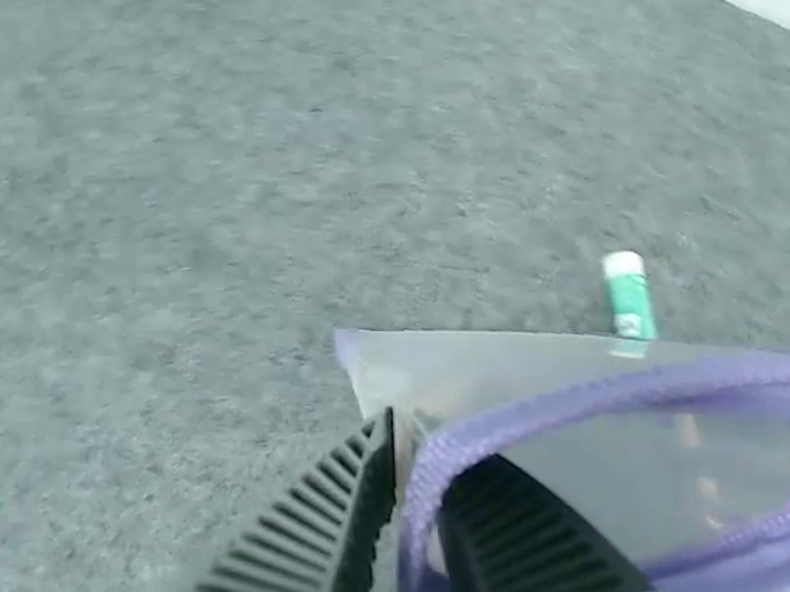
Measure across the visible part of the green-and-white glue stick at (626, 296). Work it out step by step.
True size ≈ 2.0 cm
Opposite edges: (610, 300), (649, 292)
Size in the image = √((649 - 610)² + (300 - 292)²) = 40 px
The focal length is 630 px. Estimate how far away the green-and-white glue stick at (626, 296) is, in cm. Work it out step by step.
Distance from the camera = focal length × true size / size in the image = 630 × 2.0 / 40 = 31.5 cm
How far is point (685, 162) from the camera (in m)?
0.389
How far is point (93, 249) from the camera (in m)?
0.303
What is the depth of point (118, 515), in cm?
26.1
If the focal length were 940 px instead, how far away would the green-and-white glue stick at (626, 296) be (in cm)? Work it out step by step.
Distance from the camera = focal length × true size / size in the image = 940 × 2.0 / 40 = 47.0 cm
